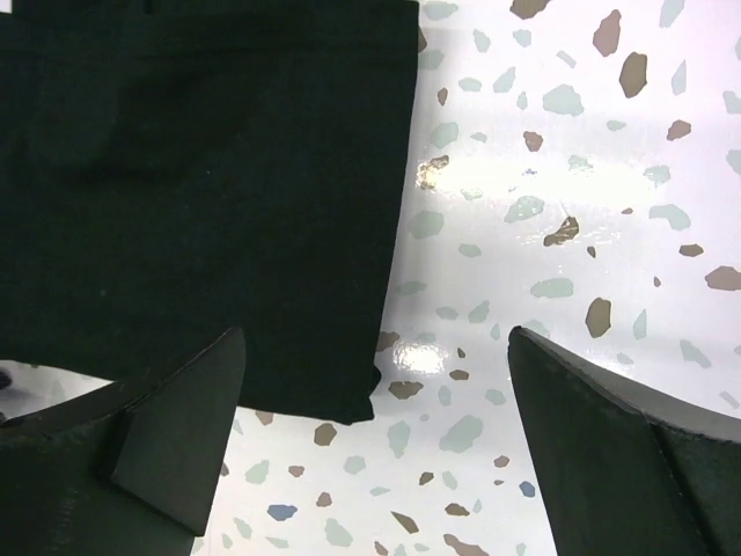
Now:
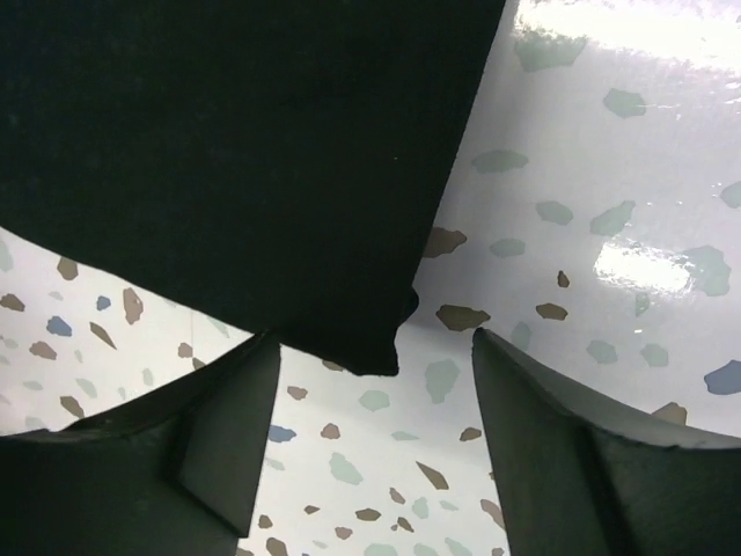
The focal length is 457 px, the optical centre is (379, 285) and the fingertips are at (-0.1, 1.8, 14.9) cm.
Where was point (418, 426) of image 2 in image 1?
[388, 480]
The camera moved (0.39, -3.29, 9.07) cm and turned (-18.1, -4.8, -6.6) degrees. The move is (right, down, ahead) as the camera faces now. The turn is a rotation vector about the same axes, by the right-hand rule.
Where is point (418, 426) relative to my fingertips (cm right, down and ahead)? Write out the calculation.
Same point in image 1: (388, 480)
Lens distortion: small
Without the rotation = (388, 480) rotated by (18.1, 4.8, 6.6) degrees = (412, 328)
Disparity in y = 328 - 426 = -98 px
Pixels from centre = 328 - 285 = 43 px
Depth = (focal length · move down - pixels from centre · move ahead) / disparity = (457 · (-3.29) - 43 · 9.07) / (-98) = (-1503.53 - 390.01) / (-98) = -1893.54 / (-98) = 19.3 cm
Right of the camera = (x - centre x) · depth / focal length = (418 - 379) · 19.3 / 457 = 1.6 cm
Down from the camera = (y - centre y) · depth / focal length = (426 - 285) · 19.3 / 457 = 6.0 cm
Offset = (right, down, depth) - fingertips = (1.6, 6.0, 19.3) - (-0.1, 1.8, 14.9) = (1.7, 4.2, 4.4) cm
Would closing now pinch that exact spot? no
